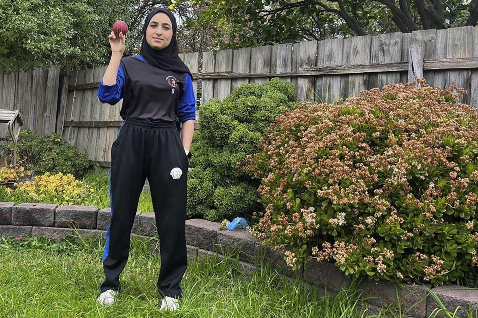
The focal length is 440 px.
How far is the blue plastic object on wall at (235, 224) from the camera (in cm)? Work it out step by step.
Edge pixels: (225, 225), (247, 222)
True span ≈ 17.3 cm
Span in the image = sqrt((247 - 225)^2 + (225 - 222)^2) = 22 px
Depth = focal length * true span / span in the image = 440 * 17.3 / 22 = 346.0 cm
